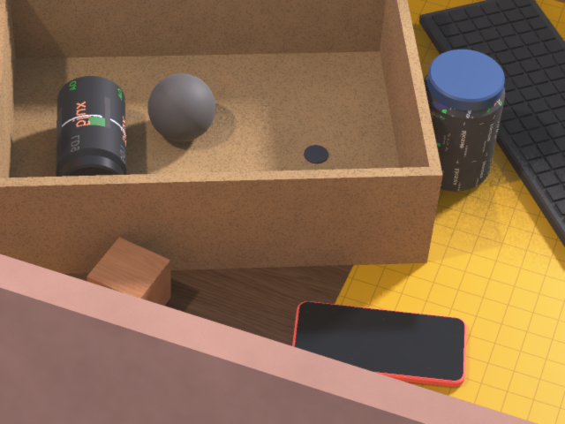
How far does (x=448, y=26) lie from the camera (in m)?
1.72

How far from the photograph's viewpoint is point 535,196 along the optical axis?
157.4 cm

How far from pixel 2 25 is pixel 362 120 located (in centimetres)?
37.1

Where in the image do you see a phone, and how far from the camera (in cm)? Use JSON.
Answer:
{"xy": [386, 341], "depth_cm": 144.5}

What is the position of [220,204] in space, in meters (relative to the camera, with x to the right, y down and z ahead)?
(-0.055, -0.007, 1.437)

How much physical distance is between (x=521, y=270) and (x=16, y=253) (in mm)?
468

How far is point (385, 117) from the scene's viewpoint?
5.395 ft

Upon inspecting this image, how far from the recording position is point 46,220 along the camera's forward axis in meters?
1.43

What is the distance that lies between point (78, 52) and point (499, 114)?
1.470 feet

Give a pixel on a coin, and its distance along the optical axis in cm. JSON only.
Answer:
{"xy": [316, 154], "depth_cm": 160.2}

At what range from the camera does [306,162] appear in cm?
159.7

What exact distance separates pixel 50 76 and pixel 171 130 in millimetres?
170

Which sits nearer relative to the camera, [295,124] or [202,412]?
[202,412]

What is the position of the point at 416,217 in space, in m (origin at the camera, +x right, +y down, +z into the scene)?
(0.121, 0.005, 1.471)

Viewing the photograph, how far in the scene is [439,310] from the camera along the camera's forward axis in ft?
4.87

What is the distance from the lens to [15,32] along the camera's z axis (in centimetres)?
164.9

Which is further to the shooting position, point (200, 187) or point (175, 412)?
point (200, 187)

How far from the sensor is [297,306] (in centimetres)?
146.9
